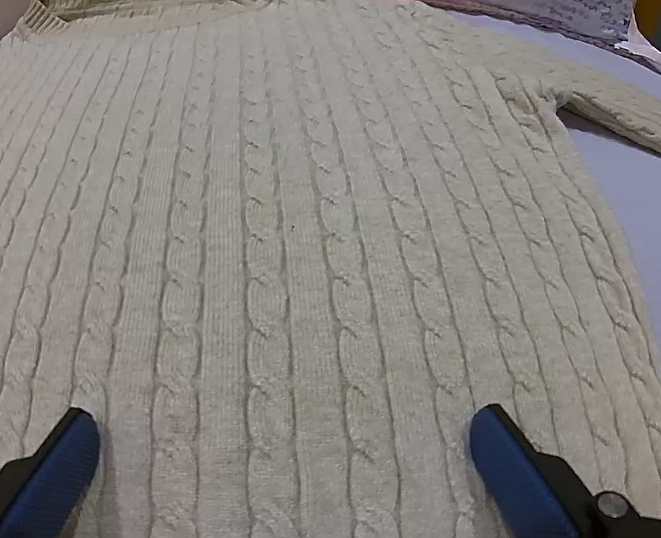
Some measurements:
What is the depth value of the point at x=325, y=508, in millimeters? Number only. 100
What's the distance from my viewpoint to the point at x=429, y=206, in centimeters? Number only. 16.3
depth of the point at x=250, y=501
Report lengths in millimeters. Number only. 100
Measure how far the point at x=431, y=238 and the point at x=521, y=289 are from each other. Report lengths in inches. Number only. 1.3
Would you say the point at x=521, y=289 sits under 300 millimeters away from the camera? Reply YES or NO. YES
